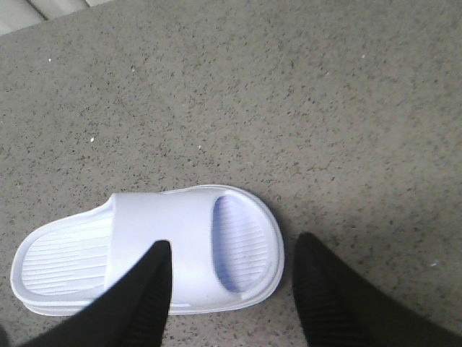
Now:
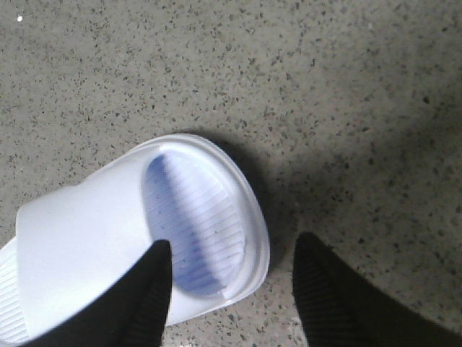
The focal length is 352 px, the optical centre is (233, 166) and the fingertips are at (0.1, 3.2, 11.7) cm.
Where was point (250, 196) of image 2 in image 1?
[279, 238]
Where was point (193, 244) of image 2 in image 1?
[226, 260]
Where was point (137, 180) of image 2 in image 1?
[208, 205]
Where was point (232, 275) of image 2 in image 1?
[250, 285]
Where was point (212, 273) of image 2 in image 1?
[234, 282]
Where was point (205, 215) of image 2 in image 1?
[239, 244]
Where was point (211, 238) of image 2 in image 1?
[239, 260]
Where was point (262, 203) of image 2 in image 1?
[285, 245]
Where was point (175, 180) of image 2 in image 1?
[225, 215]
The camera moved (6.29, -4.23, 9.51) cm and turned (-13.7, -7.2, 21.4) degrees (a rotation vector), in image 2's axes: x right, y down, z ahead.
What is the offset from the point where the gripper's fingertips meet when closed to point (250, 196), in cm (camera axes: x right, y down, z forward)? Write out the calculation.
In image 1: (279, 238)
Lens distortion: small
Corrected for the turn = (279, 238) rotated by (13.7, 7.2, -21.4) degrees = (331, 125)
Parallax in x = 331 − 250 = 81 px
Pixels from centre = 331 − 233 = 98 px
Depth = (focal length × move right − pixels from centre × move ahead) / parallax = (352 × 6.29 − 98 × 9.51) / 81 = (2214.08 − 931.98) / 81 = 1282.1 / 81 = 15.8 cm
Right of the camera = (x − centre x) × depth / focal length = (250 − 233) × 15.8 / 352 = 0.8 cm
Down from the camera = (y − centre y) × depth / focal length = (196 − 166) × 15.8 / 352 = 1.3 cm
Offset = (right, down, depth) − fingertips = (0.8, 1.3, 15.8) − (0.1, 3.2, 11.7) = (0.7, -1.9, 4.1) cm
If I closed now, would that point be between the fingertips? no
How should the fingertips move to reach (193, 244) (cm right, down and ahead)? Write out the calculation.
In image 1: (226, 260)
Lens distortion: small
Corrected for the turn = (226, 260) rotated by (13.7, 7.2, -21.4) degrees = (288, 164)
Parallax in x = 288 − 193 = 95 px
Pixels from centre = 288 − 233 = 55 px
Depth = (focal length × move right − pixels from centre × move ahead) / parallax = (352 × 6.29 − 55 × 9.51) / 95 = (2214.08 − 523.05) / 95 = 1691.03 / 95 = 17.8 cm
Right of the camera = (x − centre x) × depth / focal length = (193 − 233) × 17.8 / 352 = -2.0 cm
Down from the camera = (y − centre y) × depth / focal length = (244 − 166) × 17.8 / 352 = 3.9 cm
Offset = (right, down, depth) − fingertips = (-2.0, 3.9, 17.8) − (0.1, 3.2, 11.7) = (-2.1, 0.7, 6.1) cm
If I closed now, would that point be between the fingertips? no
